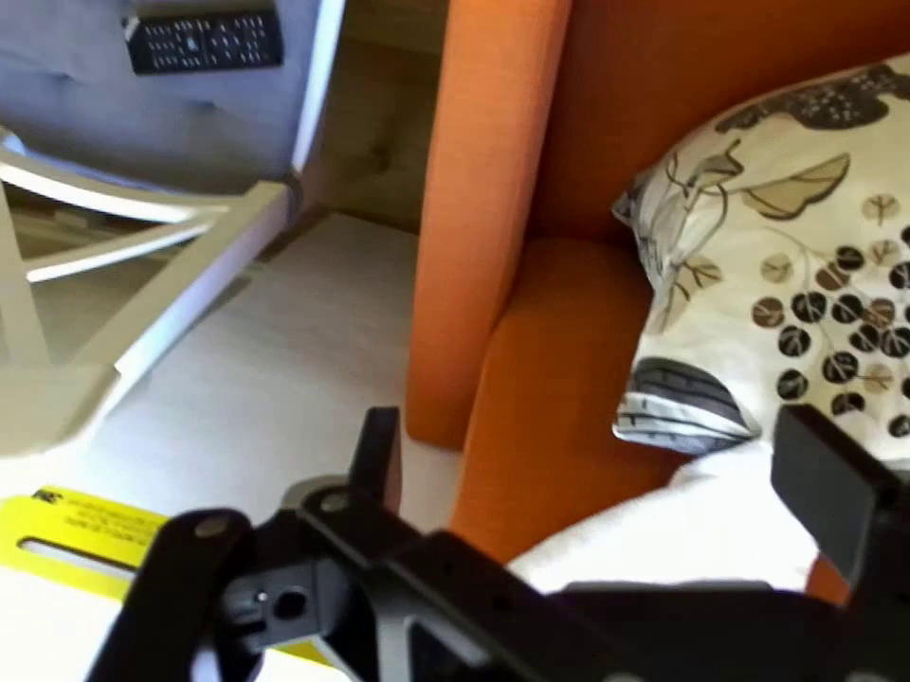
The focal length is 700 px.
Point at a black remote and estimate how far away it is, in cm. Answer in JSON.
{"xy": [209, 44], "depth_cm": 69.1}
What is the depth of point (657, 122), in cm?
69.3
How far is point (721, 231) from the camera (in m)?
0.474
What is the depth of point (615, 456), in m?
0.529
